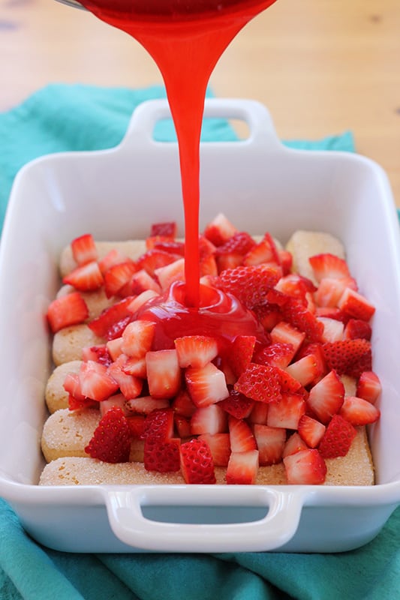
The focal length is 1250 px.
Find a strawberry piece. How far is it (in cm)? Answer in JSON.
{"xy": [249, 283], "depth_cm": 71.8}
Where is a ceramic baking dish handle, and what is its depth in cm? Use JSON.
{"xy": [209, 530], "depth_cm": 56.8}
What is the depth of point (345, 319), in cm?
74.3
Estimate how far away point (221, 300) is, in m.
0.702
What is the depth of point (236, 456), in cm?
65.0
